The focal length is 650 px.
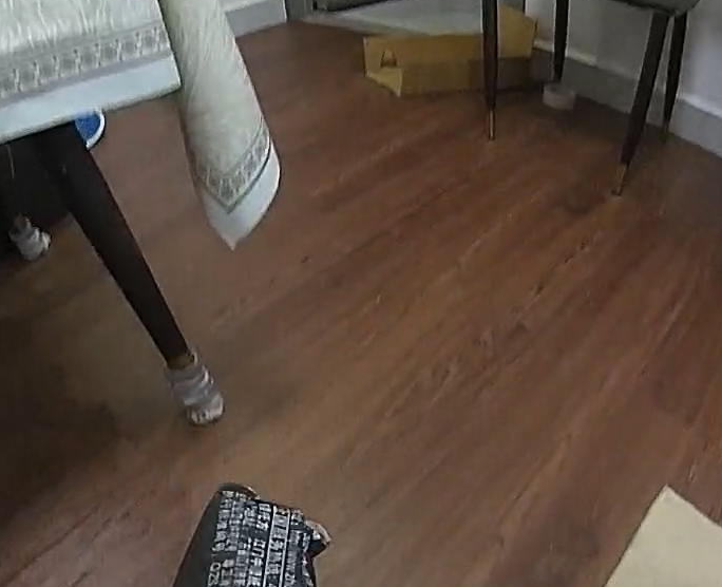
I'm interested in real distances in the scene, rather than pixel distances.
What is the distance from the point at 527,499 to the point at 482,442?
9.0 cm

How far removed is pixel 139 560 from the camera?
0.60 meters

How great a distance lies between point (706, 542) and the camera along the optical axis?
639 millimetres

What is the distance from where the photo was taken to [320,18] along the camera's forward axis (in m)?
2.16

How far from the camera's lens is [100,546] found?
0.61 m

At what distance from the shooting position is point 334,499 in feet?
2.22

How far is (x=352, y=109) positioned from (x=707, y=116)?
0.88m

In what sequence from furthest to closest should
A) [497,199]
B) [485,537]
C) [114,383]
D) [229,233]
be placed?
[497,199] > [114,383] > [485,537] > [229,233]

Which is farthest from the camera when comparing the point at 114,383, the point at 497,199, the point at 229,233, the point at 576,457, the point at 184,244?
the point at 497,199

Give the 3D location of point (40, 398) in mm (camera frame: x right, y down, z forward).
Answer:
(-426, 128, 784)

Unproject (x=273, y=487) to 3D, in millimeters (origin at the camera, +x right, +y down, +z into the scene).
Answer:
(-94, 212, 684)

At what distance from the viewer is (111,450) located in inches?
28.34

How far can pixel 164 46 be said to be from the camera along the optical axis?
41.2 centimetres

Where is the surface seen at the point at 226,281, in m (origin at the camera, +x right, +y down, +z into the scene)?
(-0.201, -0.021, 0.972)

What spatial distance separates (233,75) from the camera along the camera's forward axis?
0.47 meters

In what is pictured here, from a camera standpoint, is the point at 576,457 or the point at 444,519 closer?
the point at 444,519

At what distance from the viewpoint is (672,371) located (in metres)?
0.85

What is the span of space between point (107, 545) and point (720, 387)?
0.84m

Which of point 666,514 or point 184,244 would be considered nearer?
point 666,514

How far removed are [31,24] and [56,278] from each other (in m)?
0.72

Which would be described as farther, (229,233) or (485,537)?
(485,537)

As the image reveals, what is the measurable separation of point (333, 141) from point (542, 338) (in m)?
0.66

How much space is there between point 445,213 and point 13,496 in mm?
814
